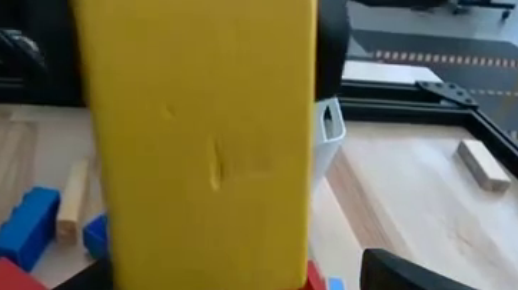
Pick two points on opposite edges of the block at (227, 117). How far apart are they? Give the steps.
True span ≈ 3.0 cm
Endpoints: (92, 117), (312, 117)
Span in pixels = 312 − 92 = 220 px
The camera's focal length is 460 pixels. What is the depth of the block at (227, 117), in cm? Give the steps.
Depth = focal length × true span ÷ span in pixels = 460 × 3.0 ÷ 220 = 6.3 cm
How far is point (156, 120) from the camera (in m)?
0.062
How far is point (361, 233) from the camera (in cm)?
39.6
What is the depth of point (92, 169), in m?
0.416
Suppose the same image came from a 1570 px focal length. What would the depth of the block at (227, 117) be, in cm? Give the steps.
Depth = focal length × true span ÷ span in pixels = 1570 × 3.0 ÷ 220 = 21.4 cm
